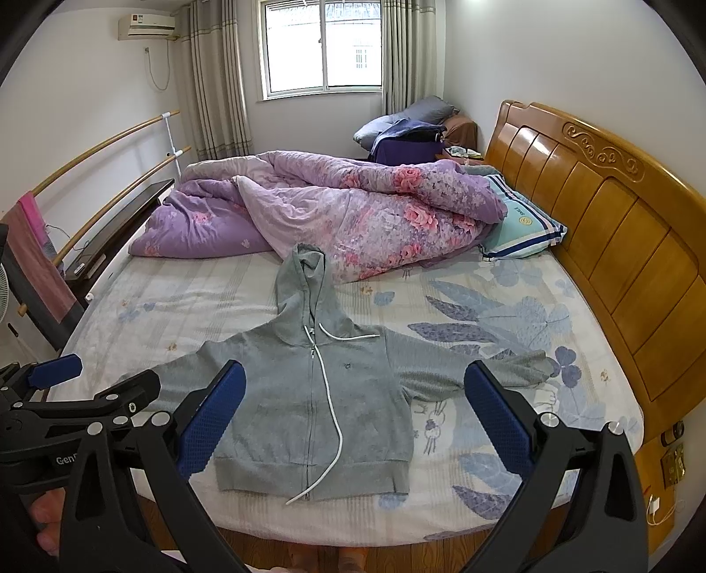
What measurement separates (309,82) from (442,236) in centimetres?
291.0

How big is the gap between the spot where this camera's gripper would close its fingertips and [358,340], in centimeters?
57.3

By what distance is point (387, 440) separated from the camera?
0.500 metres

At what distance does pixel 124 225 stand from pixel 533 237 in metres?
2.598

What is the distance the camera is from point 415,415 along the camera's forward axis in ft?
1.782

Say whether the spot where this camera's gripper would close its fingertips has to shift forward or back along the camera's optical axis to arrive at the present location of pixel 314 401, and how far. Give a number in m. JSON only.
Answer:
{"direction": "forward", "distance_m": 0.439}

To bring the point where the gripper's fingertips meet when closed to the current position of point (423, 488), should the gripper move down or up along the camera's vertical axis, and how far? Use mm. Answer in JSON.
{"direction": "down", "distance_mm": 360}

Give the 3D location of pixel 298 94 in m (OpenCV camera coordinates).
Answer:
(-0.614, -2.244, 2.527)

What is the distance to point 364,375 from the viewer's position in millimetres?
615

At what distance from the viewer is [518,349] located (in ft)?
2.119

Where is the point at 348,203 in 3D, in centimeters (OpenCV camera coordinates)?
(-1.4, -30.7, 95.3)

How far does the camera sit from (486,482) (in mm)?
408

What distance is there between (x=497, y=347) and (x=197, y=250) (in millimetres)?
1103

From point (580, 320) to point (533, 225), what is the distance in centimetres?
43.8

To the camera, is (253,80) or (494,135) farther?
(253,80)

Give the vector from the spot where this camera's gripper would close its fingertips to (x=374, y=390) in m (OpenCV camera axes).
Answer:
(0.049, 0.192, 0.454)

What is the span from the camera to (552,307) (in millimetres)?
735

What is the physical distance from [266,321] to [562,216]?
1.210 metres

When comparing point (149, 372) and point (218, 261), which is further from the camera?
point (218, 261)

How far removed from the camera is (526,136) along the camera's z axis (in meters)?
1.080

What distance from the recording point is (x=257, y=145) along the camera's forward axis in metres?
2.928

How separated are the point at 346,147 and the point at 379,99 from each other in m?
0.737

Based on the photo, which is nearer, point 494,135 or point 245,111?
point 494,135

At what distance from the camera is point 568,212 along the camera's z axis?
0.826 meters

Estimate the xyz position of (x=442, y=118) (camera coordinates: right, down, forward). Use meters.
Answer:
(0.839, -1.585, 2.080)

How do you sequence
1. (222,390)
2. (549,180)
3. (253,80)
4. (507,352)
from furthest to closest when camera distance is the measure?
(253,80) > (549,180) > (507,352) > (222,390)

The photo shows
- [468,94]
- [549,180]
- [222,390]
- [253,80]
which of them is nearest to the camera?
[222,390]
